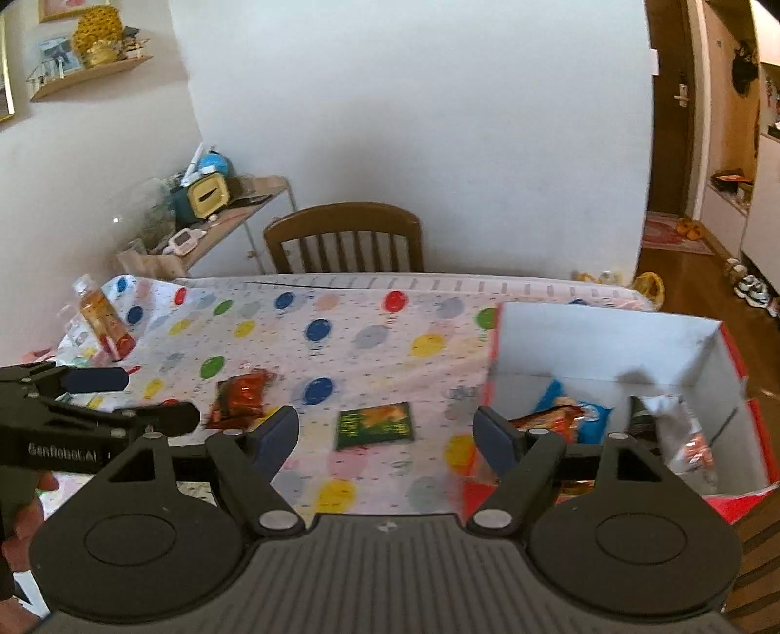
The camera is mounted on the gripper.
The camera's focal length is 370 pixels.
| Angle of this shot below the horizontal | 37° |
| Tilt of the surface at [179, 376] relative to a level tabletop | 0° |
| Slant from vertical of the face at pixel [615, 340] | 5° |
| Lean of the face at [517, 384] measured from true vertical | 88° |
